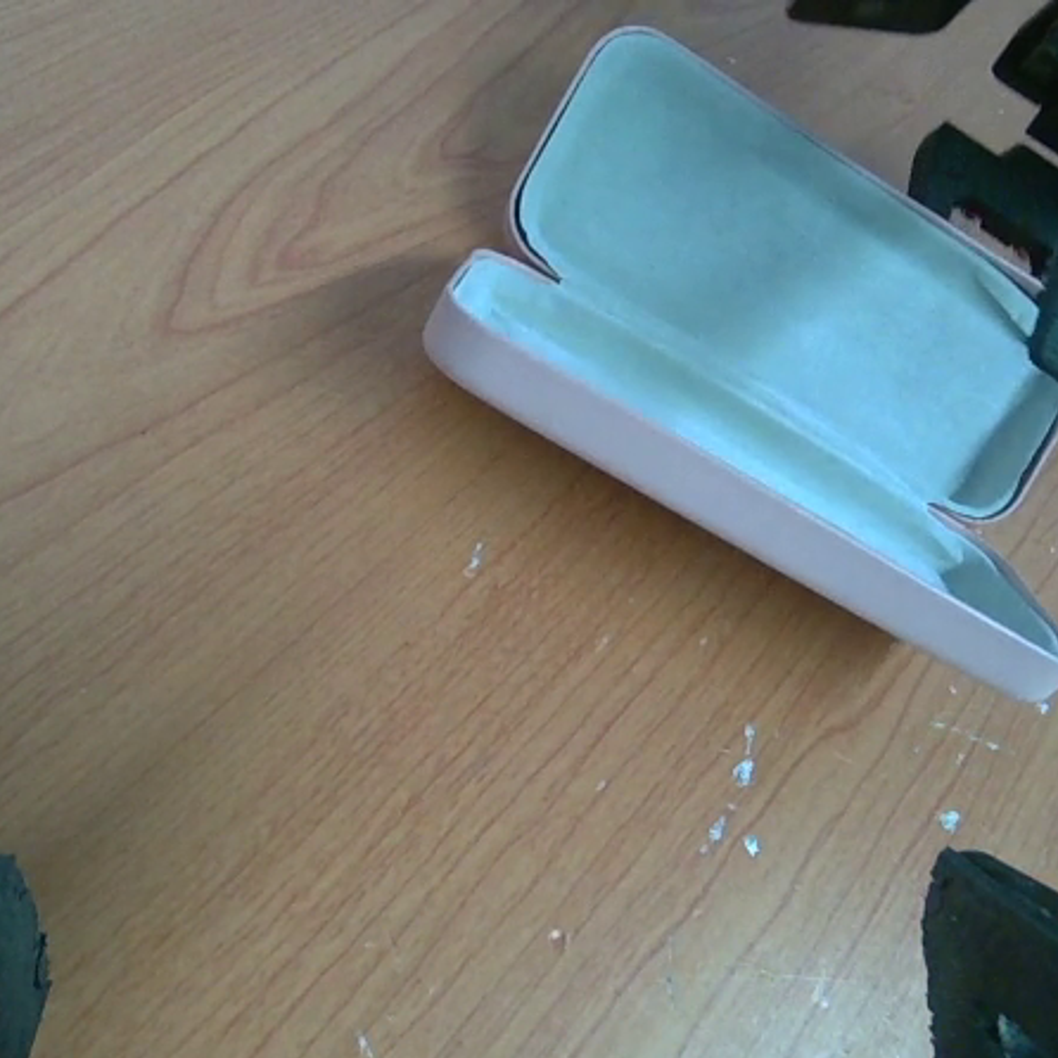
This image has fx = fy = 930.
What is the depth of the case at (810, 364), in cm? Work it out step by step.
Actual size ~ 16.1 cm
Opposite edges: (519, 183), (1020, 495)
Apparent size = sqrt((1020 - 519)**2 + (495 - 183)**2) = 590 px
Distance = focal length * actual size / apparent size = 930 * 16.1 / 590 = 25.4 cm
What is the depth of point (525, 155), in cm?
27.2
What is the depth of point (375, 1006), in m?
0.172
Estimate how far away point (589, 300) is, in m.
0.243
